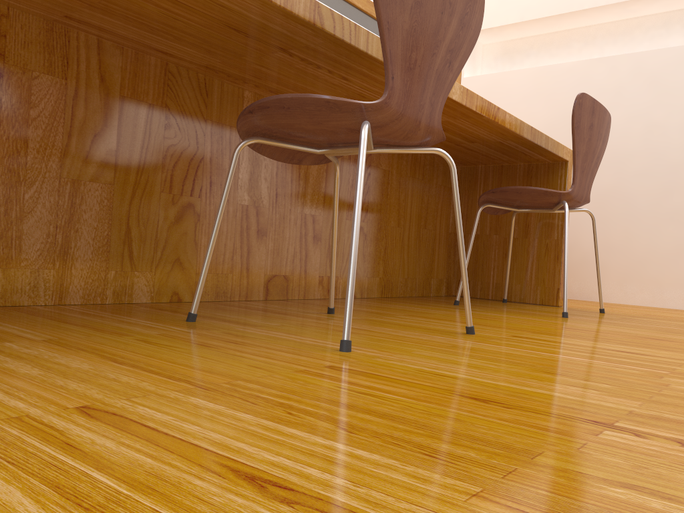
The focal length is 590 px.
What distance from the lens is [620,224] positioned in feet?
9.34

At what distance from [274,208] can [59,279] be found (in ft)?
2.07

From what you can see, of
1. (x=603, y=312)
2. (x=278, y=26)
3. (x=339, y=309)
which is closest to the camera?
(x=278, y=26)

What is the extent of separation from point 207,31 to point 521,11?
2547 mm

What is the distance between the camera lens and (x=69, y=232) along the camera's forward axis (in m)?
1.21

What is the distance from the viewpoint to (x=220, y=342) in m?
0.87

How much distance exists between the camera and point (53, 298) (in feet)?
3.91

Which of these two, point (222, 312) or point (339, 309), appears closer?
point (222, 312)

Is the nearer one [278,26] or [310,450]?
[310,450]

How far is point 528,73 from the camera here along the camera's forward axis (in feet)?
10.4

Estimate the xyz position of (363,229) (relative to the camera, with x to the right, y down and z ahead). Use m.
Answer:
(0.07, -0.09, 2.00)

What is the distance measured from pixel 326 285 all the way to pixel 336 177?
0.60 metres

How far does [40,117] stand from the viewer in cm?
115

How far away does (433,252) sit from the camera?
238 cm

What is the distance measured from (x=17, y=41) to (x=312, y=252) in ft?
3.12

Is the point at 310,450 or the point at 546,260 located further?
the point at 546,260

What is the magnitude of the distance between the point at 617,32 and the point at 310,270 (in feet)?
7.71

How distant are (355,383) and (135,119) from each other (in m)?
0.93

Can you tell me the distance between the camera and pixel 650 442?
49 centimetres

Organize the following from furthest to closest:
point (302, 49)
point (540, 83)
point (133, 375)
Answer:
point (540, 83), point (302, 49), point (133, 375)

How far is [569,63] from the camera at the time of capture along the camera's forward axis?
3030mm

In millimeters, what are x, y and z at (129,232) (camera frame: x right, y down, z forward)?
(-472, -54, 1315)

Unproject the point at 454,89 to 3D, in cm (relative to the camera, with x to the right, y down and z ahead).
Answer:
(29, -43, 152)
